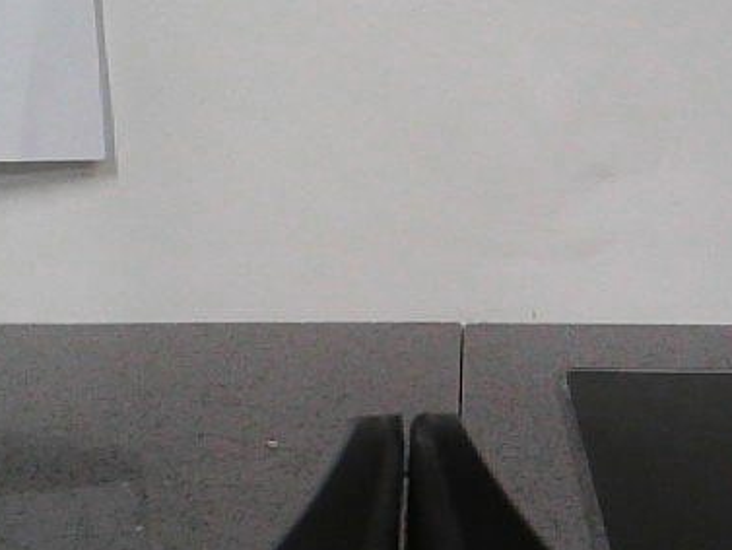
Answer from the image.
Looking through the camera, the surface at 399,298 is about sixty-seven centimetres away.
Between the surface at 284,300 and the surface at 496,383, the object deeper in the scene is the surface at 284,300.
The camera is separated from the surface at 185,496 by forty-four centimetres.
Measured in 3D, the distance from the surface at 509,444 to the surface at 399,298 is twenty-one centimetres.
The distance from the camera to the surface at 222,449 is forty-nine centimetres.
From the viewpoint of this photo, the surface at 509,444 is forty-eight centimetres away.
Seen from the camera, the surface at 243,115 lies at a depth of sixty-five centimetres.
